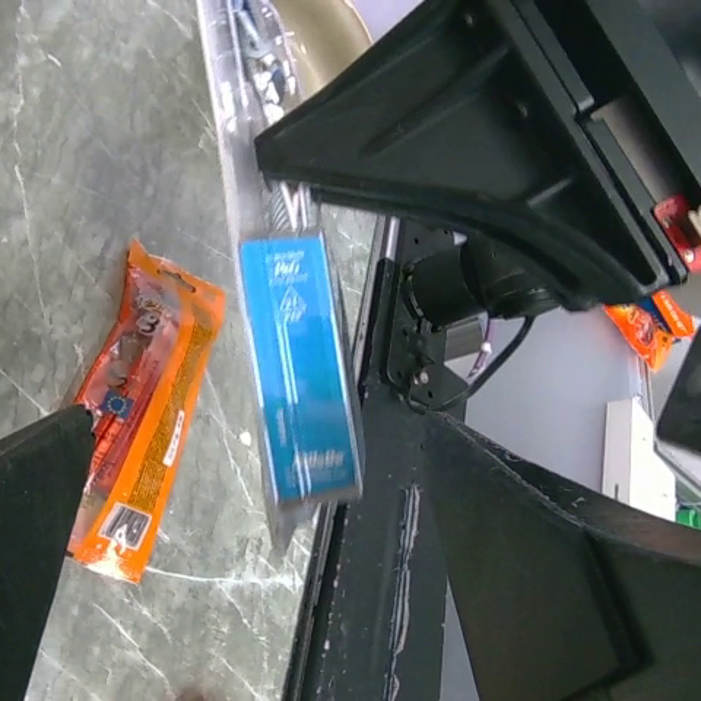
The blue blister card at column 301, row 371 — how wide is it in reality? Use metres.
roughly 0.02m

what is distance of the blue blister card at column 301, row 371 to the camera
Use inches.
6in, roughly.

